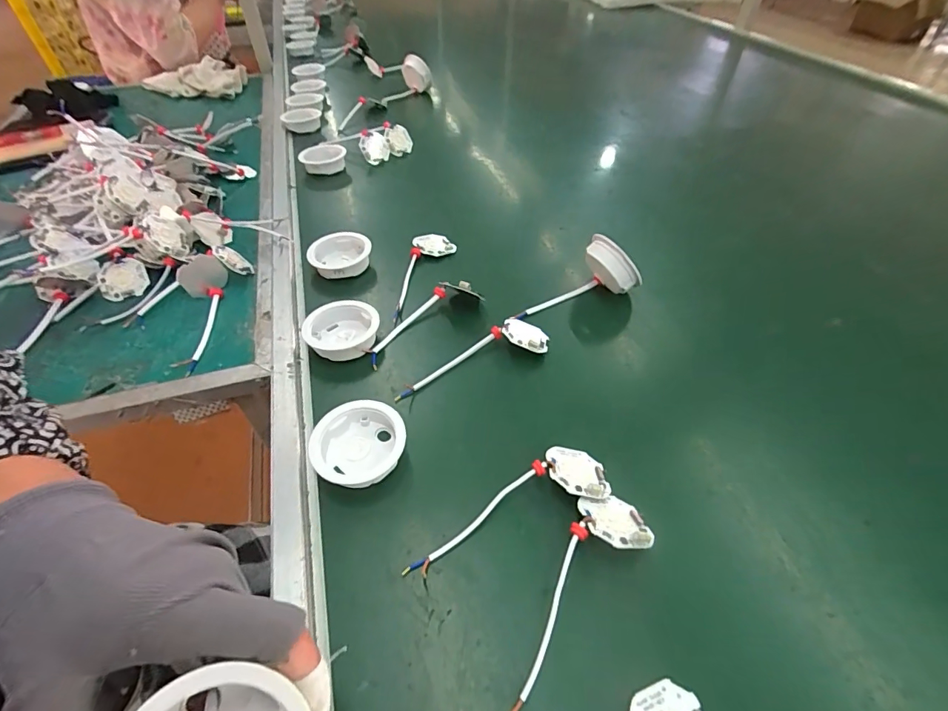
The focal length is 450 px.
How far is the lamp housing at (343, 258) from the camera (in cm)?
53.6
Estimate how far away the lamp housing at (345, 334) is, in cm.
44.9
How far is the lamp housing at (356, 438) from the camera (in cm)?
36.1
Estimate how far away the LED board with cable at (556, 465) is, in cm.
33.3
